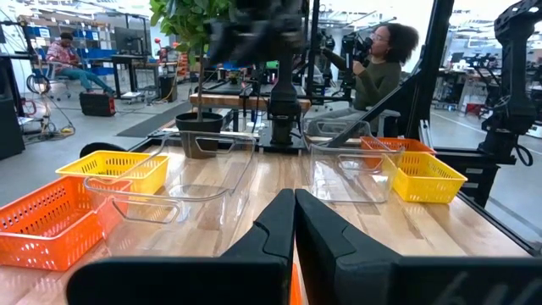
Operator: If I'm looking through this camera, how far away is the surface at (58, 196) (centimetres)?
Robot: Roughly 42.0 centimetres.
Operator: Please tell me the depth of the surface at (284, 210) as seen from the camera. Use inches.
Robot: Roughly 3.3 inches.
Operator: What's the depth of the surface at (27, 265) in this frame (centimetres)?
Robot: Roughly 33.5 centimetres.
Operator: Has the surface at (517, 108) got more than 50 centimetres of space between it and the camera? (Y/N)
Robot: Y.
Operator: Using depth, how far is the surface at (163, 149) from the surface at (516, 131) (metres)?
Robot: Roughly 0.950 metres.
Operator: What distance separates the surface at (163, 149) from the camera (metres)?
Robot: Roughly 0.759 metres.
